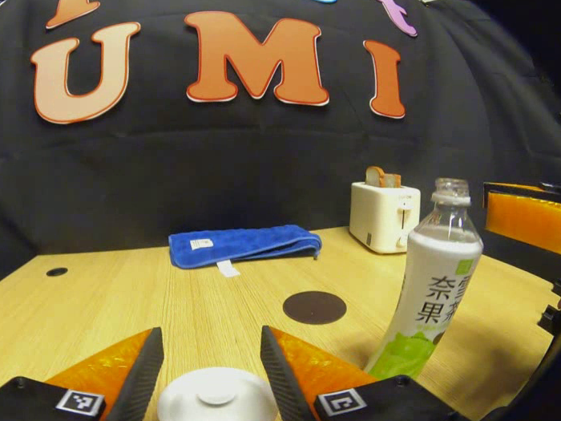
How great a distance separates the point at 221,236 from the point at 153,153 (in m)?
0.29

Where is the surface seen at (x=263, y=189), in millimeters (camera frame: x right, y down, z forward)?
(-43, -60, 651)

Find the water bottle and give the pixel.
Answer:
(430, 290)

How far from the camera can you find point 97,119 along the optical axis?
47.9cm

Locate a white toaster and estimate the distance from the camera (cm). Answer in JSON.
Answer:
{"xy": [384, 214], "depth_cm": 54.7}

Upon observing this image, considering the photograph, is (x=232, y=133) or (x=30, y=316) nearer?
(x=30, y=316)

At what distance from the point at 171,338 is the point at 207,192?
422 mm

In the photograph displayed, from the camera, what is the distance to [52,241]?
0.50 m

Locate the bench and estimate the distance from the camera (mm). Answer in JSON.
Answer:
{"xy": [96, 309], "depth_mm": 318}

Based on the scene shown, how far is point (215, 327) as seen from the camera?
1.050ft

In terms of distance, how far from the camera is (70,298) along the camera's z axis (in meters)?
0.33

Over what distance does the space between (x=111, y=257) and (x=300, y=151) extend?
582 millimetres

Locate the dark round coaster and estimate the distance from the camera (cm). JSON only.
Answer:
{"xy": [314, 306], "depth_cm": 37.3}

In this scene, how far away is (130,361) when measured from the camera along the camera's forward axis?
8.4cm

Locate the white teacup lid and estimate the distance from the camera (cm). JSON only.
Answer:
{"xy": [217, 410], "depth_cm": 12.7}

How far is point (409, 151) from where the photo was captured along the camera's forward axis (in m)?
0.75

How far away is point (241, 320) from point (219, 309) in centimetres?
4.8

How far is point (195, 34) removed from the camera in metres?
0.50

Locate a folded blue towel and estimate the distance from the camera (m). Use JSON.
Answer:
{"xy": [244, 244], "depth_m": 0.600}

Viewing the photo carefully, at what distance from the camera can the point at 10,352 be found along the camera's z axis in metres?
0.14

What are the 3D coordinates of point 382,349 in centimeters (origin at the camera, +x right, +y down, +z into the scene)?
(9.6, 12.6, 17.6)

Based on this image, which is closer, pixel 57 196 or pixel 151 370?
pixel 151 370

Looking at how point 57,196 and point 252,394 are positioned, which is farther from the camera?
point 57,196
